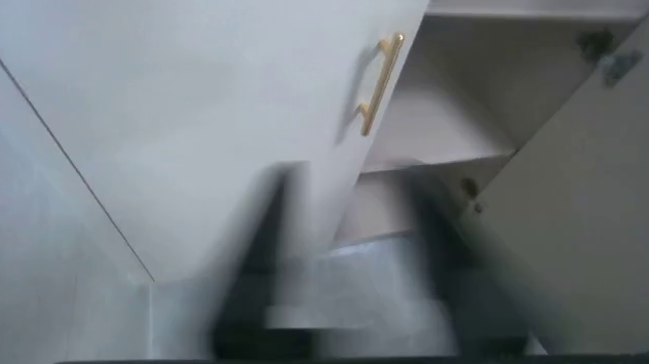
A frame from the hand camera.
The camera's distance to the spot at x=539, y=162 comes out to 667 mm.
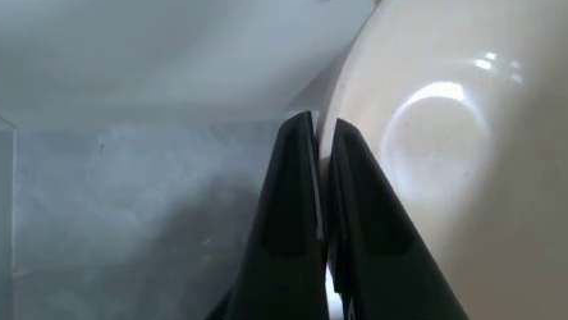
The camera's distance to the spot at x=193, y=193 comes out to 771 mm.
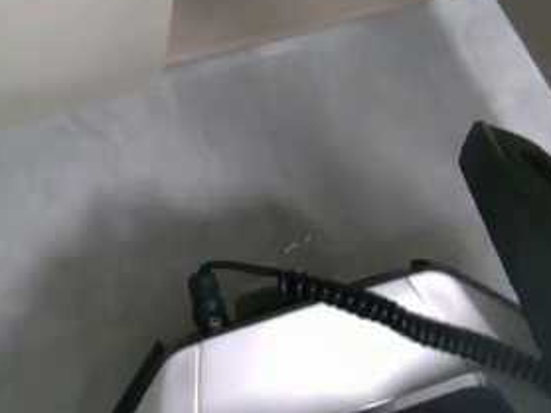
The camera's distance to the spot at x=263, y=121 comes out to 763 mm.
